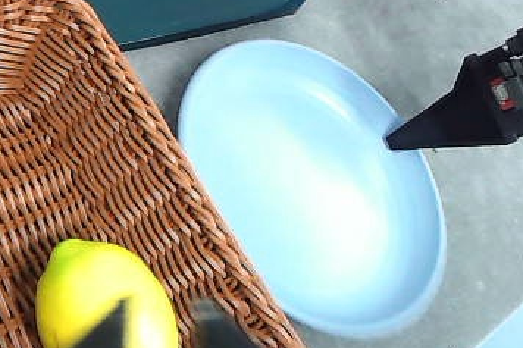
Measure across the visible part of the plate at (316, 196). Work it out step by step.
Physical size ≈ 21.2 cm
Edges: (233, 44), (410, 322)
Size in pixels = √((410 - 233)² + (322 - 44)²) = 330 px
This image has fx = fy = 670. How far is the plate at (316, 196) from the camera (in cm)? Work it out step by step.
Distance from the camera = focal length · physical size / size in pixels = 670 · 21.2 / 330 = 43.0 cm
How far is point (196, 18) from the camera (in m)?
0.46
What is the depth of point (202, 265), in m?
0.32
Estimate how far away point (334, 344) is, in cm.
40.0
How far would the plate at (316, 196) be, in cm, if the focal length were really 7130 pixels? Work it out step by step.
Distance from the camera = focal length · physical size / size in pixels = 7130 · 21.2 / 330 = 458.0 cm
